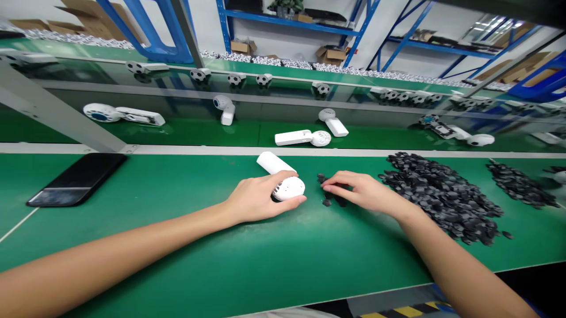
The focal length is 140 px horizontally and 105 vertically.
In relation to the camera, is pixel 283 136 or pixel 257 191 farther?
pixel 283 136

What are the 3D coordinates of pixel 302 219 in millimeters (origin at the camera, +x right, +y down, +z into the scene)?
(32, 158, 277)

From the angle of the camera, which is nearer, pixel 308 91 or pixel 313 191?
pixel 313 191

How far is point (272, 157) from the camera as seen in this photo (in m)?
0.323

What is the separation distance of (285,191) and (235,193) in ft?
0.300

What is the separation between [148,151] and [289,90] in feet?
2.587

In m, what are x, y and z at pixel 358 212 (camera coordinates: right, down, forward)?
(0.160, 0.153, 0.305)

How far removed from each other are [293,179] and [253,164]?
0.144m

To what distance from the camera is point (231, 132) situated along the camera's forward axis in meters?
0.498

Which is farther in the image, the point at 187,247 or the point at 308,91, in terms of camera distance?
the point at 308,91

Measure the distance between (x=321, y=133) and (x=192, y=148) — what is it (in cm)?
35.6

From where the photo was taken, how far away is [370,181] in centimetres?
25.9

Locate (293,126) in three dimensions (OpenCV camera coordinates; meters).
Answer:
(0.025, -0.178, 0.549)

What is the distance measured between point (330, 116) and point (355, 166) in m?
0.268

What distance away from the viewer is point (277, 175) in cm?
24.1

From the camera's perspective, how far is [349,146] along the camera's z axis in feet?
1.552

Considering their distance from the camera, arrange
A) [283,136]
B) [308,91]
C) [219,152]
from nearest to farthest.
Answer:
[219,152] → [283,136] → [308,91]

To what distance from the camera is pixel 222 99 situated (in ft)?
1.585

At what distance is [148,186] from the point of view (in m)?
0.292

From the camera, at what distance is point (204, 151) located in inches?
13.85

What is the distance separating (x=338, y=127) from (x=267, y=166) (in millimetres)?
318

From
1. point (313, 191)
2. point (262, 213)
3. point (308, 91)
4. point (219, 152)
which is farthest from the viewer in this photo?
point (308, 91)

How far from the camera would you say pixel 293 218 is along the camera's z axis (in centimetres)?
27.6
